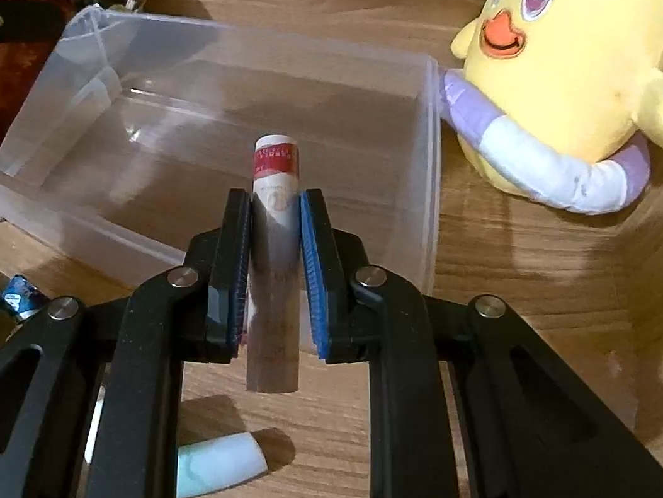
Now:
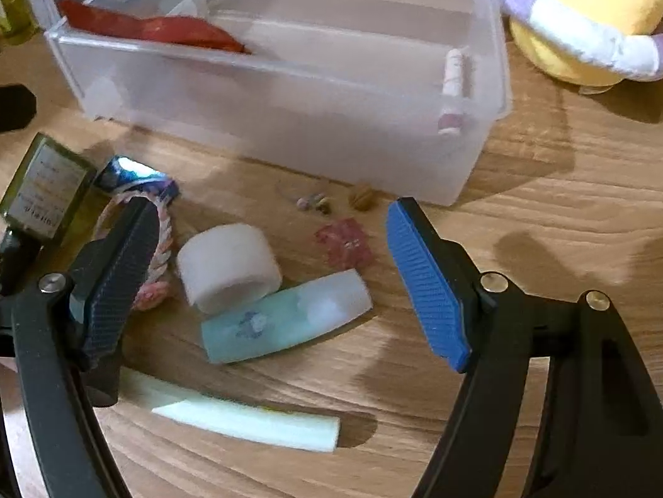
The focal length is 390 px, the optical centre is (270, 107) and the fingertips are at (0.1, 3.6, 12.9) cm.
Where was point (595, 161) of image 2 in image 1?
[536, 288]
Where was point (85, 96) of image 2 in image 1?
out of view
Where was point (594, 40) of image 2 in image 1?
[554, 179]
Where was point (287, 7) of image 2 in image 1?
[207, 90]
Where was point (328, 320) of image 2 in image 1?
[224, 478]
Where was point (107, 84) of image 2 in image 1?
[5, 191]
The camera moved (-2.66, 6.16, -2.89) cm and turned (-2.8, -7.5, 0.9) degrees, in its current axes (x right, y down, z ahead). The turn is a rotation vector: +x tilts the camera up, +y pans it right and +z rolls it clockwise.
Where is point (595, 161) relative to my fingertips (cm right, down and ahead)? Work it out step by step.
In image 1: (536, 288)
Lens distortion: too large to triangulate
Depth by eye ~ 18.3 cm
Right of the camera ~ 20.8 cm
Down from the camera ~ 3.5 cm
From the fingertips = (right, down, depth) - fingertips = (20.8, 3.5, 18.3) - (0.1, 3.6, 12.9) = (20.7, -0.1, 5.4) cm
Between the fingers? no
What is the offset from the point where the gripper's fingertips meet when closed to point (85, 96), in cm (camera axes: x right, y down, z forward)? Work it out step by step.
In image 1: out of view, so can't triangulate
Depth by eye ~ 25.8 cm
Right of the camera ~ -13.3 cm
Down from the camera ~ -0.8 cm
From the fingertips = (right, down, depth) - fingertips = (-13.3, -0.8, 25.8) - (0.1, 3.6, 12.9) = (-13.4, -4.4, 12.9) cm
Between the fingers? no
